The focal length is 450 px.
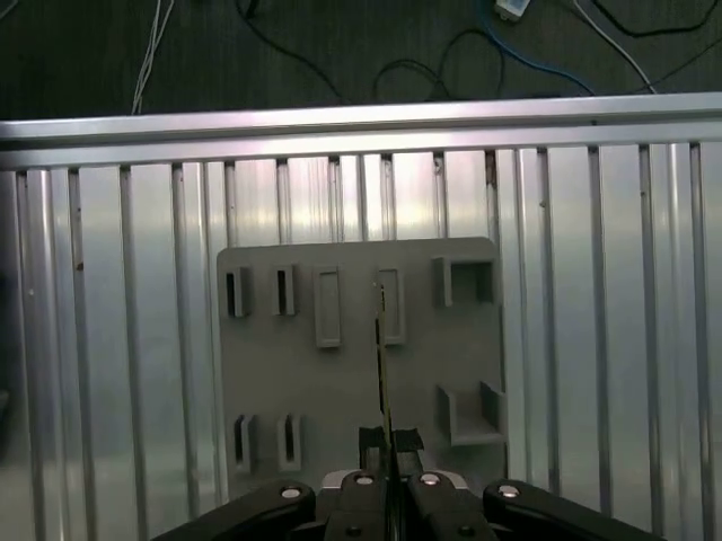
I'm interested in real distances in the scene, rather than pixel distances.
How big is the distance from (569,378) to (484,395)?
0.07 metres

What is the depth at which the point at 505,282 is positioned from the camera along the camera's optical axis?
0.34m

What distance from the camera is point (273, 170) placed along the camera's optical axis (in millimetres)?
341

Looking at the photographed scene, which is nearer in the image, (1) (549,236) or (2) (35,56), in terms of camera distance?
(1) (549,236)

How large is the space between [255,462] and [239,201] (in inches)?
7.77

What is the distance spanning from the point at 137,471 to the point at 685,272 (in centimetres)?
45.0

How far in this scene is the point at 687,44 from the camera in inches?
46.82

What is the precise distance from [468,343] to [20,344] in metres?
0.34

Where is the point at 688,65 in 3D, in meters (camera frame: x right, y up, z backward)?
(0.887, 0.569, -1.190)

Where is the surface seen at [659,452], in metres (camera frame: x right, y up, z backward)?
(0.233, -0.136, -0.343)

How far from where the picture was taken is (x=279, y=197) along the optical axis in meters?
0.34

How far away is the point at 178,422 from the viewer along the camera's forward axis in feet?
1.12

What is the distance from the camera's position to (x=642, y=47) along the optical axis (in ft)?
3.90

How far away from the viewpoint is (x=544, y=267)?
1.131 ft

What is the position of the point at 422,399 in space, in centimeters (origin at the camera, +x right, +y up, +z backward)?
(4.7, -9.1, -33.3)

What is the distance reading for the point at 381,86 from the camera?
117.6 cm

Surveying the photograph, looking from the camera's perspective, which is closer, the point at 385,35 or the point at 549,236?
the point at 549,236

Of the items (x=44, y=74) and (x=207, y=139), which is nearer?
(x=207, y=139)

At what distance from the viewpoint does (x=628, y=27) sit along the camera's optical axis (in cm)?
118.6

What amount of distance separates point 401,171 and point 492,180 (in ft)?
0.24

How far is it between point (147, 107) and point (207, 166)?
101.3 cm
